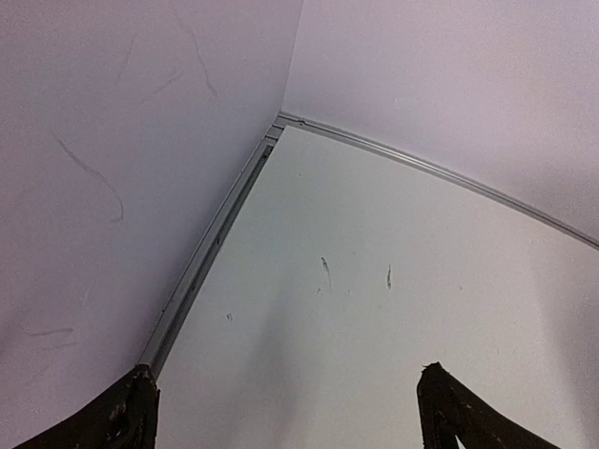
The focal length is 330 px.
(1) How much distance separates the camera from the spot at pixel (154, 317)? Tell me briefly.
Solution: 22.1 cm, roughly.
(2) From the camera, how far is the spot at pixel (548, 56)? Tell me briefly.
Solution: It's about 30.1 cm away.
(3) How far does the spot at pixel (154, 317) sit from the spot at pixel (44, 158)? Tell me briefly.
Solution: About 16.8 cm, straight-line.
(4) Quick one: depth of the spot at pixel (432, 86)? Tell me briefly.
Solution: Roughly 38.8 cm from the viewpoint.
(5) Is the spot at pixel (71, 246) more in the foreground than the spot at pixel (477, 377)? Return a boolean.
Solution: true
(6) I'm wondering how far the spot at pixel (477, 377) is from the spot at pixel (548, 56). Tell me briefly.
Solution: Looks like 39.9 cm.
(7) How far does the camera sit from the spot at pixel (44, 158)? Tell me briefly.
Solution: 8.2 cm or so.
(8) what is distance of the spot at pixel (148, 50) to the camera
Tell me briefly.
Solution: Roughly 11.6 cm.
